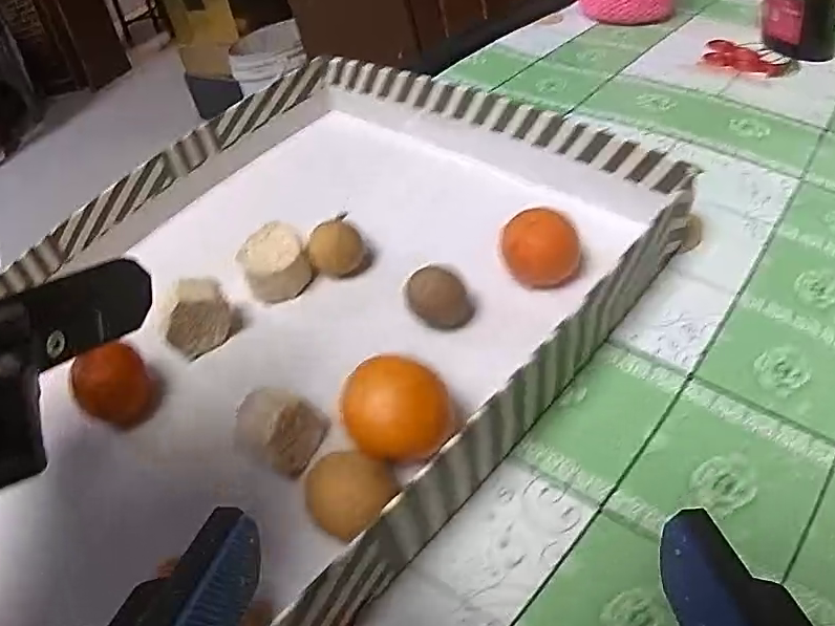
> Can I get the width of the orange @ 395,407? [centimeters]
3
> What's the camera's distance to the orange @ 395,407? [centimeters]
18
